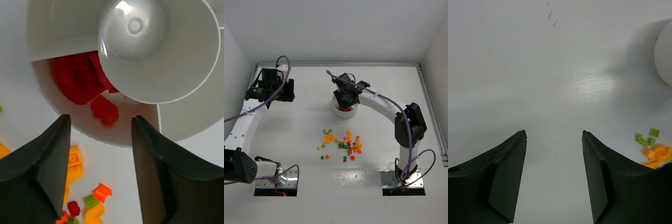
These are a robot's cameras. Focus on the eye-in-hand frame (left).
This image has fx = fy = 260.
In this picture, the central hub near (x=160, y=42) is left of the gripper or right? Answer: Right
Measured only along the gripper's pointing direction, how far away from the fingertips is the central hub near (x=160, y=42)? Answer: Approximately 3.5 in
